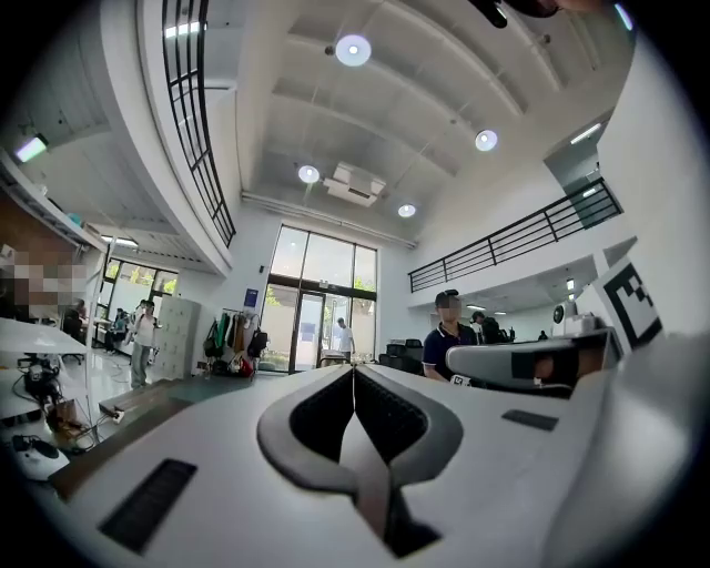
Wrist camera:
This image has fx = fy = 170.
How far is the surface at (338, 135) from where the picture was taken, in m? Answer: 3.619 m
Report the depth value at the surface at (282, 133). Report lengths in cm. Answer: 341.0 cm
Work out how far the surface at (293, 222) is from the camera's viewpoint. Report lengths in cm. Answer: 505.6 cm
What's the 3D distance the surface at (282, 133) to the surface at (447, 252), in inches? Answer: 231.4 in
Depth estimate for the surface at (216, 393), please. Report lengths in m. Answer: 2.109 m
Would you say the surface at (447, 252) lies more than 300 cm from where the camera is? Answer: Yes
